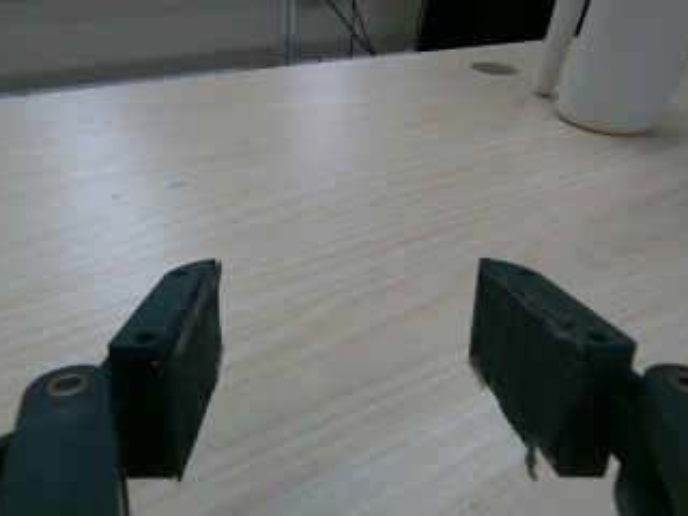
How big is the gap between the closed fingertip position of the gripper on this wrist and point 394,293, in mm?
82

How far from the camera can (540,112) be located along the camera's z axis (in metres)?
0.384

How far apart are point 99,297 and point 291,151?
157 millimetres

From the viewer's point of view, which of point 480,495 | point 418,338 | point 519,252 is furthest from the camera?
point 519,252

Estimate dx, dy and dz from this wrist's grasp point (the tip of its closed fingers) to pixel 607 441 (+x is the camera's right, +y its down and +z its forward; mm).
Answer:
(38, 21, -40)

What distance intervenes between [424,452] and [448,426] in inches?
0.49

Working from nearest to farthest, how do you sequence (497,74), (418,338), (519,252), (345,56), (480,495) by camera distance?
(480,495), (418,338), (519,252), (497,74), (345,56)

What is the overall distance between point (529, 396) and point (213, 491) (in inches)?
3.38

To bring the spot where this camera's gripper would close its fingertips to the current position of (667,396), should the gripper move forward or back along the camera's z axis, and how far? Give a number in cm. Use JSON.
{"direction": "back", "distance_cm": 5.1}

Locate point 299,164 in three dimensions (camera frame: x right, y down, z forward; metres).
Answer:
(-0.027, -0.057, 0.280)

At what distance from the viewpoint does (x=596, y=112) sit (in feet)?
1.119

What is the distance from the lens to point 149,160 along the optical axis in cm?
27.0

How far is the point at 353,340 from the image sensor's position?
16.9 centimetres

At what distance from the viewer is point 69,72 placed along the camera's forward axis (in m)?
1.217

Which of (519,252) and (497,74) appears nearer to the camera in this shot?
(519,252)

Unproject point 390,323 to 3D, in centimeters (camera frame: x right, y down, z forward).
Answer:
(1.7, 2.5, 17.8)

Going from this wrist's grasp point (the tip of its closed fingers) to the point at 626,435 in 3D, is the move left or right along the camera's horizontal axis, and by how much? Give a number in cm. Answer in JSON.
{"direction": "right", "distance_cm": 3.8}

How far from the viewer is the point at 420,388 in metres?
0.155

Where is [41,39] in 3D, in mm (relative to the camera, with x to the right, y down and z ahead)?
(-788, -571, 1146)

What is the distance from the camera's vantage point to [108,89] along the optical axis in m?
0.372

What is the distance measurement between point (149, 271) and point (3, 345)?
0.189 feet

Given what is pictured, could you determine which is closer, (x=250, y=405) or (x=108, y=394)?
(x=108, y=394)

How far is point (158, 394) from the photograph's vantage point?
0.067 metres

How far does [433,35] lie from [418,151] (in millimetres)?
1200

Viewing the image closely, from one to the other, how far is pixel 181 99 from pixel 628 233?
1.036ft

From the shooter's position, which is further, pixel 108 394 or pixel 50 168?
pixel 50 168

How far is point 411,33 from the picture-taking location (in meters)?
1.597
